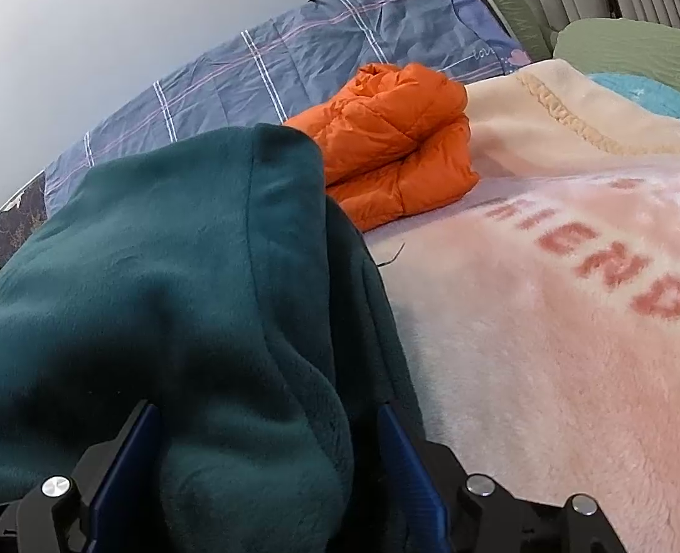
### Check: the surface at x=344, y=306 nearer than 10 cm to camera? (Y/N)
N.

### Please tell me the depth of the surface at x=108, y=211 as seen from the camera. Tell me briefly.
16.9 cm.

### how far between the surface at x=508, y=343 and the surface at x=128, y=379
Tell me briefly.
Just about 14.7 cm.

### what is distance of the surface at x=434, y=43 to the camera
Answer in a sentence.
The camera is 86.7 cm from the surface at x=434, y=43.

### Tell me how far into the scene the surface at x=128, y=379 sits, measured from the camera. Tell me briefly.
Approximately 10.6 cm.

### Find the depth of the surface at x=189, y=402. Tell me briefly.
Looks like 10.5 cm.

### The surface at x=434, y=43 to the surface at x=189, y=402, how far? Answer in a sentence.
The distance is about 104.9 cm.

